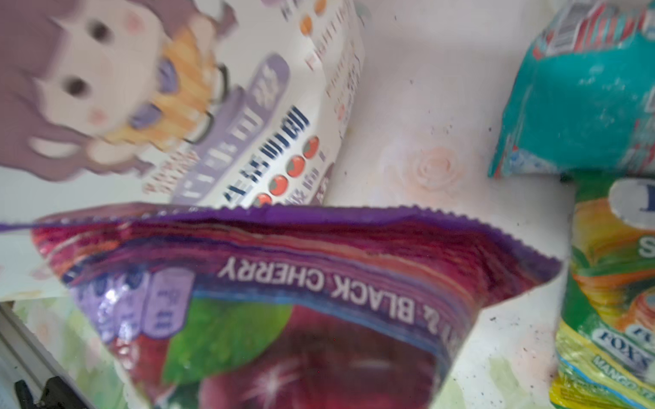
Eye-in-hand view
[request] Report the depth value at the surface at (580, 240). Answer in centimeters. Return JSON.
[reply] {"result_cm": 18}
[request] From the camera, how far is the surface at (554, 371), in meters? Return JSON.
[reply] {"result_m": 0.20}
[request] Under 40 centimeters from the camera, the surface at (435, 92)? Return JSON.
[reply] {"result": true}
